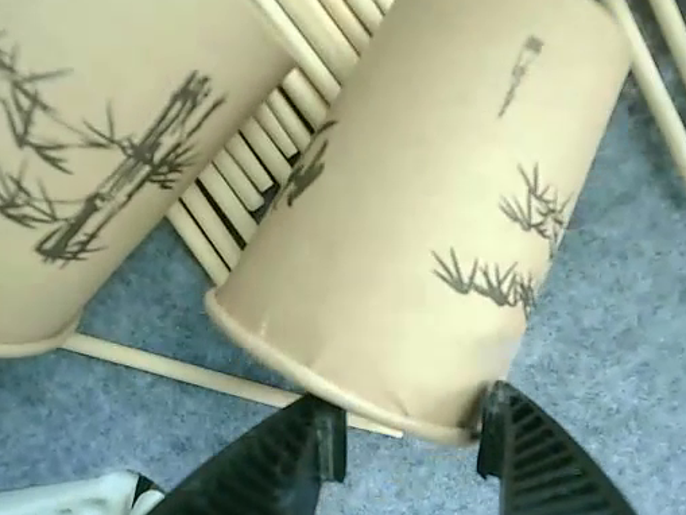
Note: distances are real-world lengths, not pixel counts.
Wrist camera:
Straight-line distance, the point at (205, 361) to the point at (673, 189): 153 millimetres.
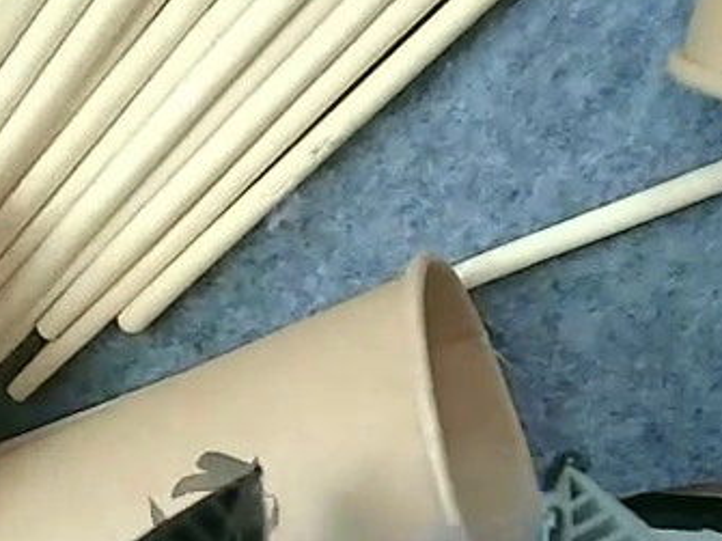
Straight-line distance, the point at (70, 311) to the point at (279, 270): 41 millimetres.
